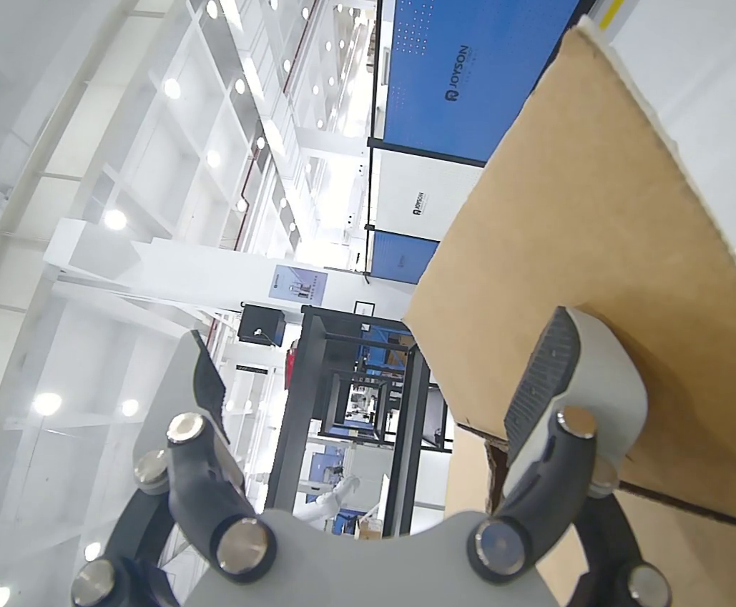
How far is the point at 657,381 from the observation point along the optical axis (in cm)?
8.7

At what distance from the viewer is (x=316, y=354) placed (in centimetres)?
100.3

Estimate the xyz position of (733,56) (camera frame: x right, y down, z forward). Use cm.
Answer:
(105.6, -71.7, 81.6)

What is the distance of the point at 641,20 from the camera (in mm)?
1253

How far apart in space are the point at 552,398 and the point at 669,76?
1.679 meters

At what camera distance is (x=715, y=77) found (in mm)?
882

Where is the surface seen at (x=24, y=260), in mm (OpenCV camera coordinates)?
(-3018, -364, 3048)

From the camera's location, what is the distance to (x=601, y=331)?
0.085 m

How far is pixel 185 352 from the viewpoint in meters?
0.109

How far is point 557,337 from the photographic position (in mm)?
87

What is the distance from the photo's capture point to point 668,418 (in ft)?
0.284

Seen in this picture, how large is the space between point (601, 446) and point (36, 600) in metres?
5.435

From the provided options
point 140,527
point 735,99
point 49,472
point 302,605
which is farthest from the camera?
point 49,472

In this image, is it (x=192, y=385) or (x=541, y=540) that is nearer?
(x=541, y=540)

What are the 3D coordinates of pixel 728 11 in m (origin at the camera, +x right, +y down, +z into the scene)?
(1.082, -0.881, 0.826)

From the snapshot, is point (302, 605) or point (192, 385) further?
point (192, 385)

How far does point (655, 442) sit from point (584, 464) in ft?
0.165

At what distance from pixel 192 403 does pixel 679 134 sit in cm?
154.9

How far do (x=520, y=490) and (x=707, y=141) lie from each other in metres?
1.404

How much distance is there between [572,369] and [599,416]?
0.011 meters

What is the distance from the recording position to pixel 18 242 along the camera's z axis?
10.059 feet

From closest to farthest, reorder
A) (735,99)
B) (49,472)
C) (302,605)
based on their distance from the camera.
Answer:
(302,605) < (735,99) < (49,472)
